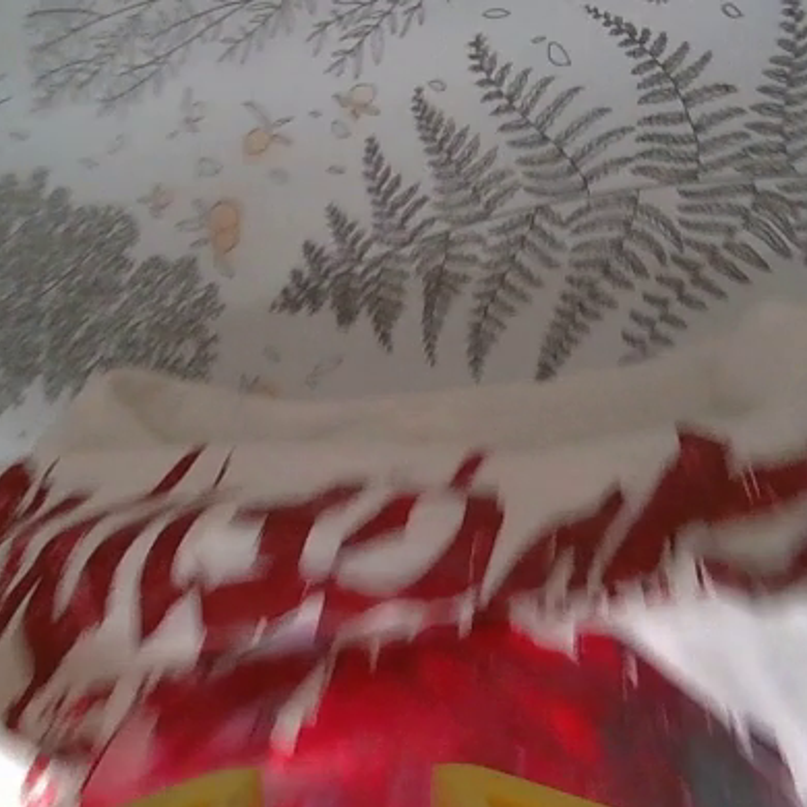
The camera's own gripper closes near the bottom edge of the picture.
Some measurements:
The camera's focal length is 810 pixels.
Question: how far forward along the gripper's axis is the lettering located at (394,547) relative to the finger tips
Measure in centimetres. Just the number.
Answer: 6.1

